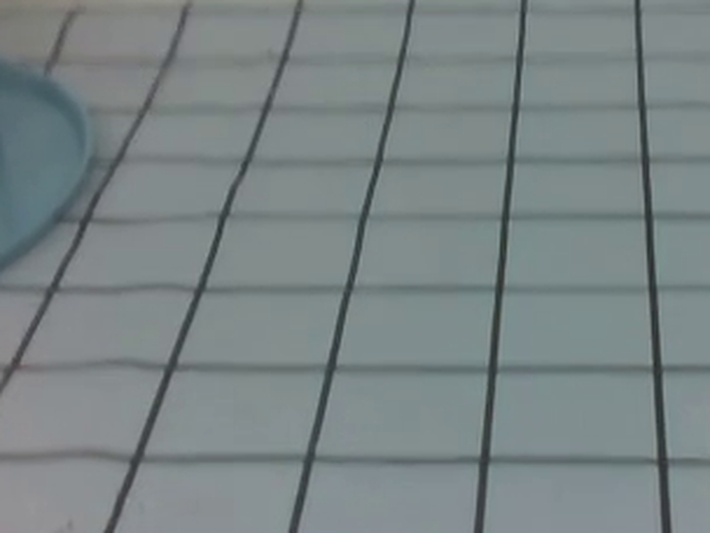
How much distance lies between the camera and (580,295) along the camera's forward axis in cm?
39.2

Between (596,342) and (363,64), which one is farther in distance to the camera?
(363,64)

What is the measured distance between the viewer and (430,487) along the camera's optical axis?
337mm

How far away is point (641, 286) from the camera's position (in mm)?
393

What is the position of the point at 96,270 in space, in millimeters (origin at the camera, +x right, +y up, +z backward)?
(-75, -1, -419)

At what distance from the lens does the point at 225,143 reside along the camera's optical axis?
1.543ft

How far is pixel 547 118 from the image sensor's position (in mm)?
468

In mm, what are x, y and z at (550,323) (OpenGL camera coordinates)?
(53, -16, -383)

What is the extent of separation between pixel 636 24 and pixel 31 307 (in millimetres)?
244

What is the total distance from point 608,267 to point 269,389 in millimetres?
105

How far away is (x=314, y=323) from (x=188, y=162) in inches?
3.79

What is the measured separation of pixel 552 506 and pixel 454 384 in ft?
0.165

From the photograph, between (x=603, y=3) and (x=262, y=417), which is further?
(x=603, y=3)

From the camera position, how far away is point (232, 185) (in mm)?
450

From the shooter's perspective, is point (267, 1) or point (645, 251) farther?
point (267, 1)

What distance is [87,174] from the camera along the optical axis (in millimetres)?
460

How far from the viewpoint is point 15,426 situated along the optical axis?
367 mm

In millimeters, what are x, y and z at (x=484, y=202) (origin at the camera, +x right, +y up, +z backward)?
(40, 20, -432)

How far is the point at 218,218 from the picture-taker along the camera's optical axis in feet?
1.430

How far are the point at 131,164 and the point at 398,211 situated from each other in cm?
9.1

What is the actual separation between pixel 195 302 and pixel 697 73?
0.198 m
